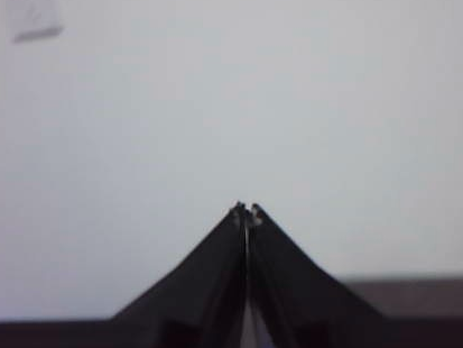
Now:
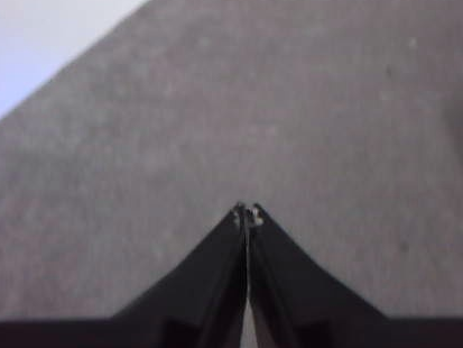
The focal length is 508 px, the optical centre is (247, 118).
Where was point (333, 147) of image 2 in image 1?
out of view
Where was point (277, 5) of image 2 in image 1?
hidden
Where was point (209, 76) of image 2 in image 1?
out of view
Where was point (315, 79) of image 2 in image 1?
out of view
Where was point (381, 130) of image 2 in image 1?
out of view
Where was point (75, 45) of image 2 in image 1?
out of view
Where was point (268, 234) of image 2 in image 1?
on the gripper
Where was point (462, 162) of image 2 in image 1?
out of view
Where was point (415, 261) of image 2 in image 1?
out of view
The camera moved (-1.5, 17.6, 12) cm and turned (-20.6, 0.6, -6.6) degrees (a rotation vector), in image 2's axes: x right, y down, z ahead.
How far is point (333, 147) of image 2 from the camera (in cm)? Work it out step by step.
Match in image 1: out of view, so can't triangulate
Estimated depth ≈ 39.6 cm
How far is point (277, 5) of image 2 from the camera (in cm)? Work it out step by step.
Match in image 1: hidden, so can't triangulate
Estimated depth ≈ 73.0 cm
